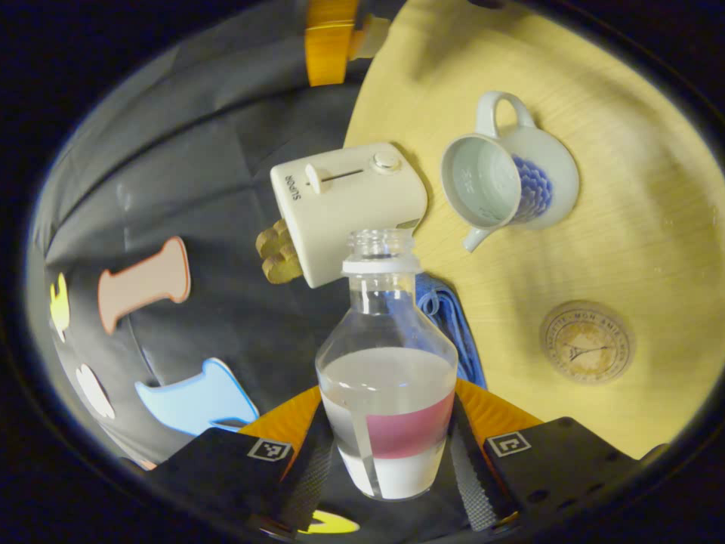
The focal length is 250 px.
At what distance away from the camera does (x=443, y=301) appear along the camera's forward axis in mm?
308

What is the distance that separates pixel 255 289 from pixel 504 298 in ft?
1.46

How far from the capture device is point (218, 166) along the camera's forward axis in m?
0.44

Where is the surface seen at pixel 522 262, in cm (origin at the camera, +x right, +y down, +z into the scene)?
(13.6, -1.0, 17.3)

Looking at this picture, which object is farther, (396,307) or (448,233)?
(448,233)

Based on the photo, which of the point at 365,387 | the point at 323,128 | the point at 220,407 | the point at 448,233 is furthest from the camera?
the point at 323,128

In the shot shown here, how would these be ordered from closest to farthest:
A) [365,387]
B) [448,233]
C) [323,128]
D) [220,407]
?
[365,387]
[448,233]
[220,407]
[323,128]

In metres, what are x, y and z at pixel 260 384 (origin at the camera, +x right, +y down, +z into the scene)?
(-0.224, 0.269, 0.435)

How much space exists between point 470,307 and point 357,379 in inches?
9.28

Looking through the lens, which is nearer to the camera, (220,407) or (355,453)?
(355,453)

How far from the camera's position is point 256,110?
0.42 meters

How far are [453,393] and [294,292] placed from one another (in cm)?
43.2

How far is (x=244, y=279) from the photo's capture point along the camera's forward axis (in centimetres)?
46.3

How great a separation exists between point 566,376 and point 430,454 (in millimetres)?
185

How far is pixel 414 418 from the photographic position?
0.242 feet

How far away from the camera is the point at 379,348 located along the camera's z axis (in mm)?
85

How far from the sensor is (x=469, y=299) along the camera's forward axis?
0.883ft

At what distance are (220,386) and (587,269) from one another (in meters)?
0.64

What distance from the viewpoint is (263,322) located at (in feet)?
1.51

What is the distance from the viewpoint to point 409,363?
81 millimetres

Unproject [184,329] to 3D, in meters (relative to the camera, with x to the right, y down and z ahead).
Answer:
(-0.402, 0.141, 0.419)

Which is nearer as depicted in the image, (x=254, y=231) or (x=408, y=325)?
(x=408, y=325)

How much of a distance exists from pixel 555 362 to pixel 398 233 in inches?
8.66
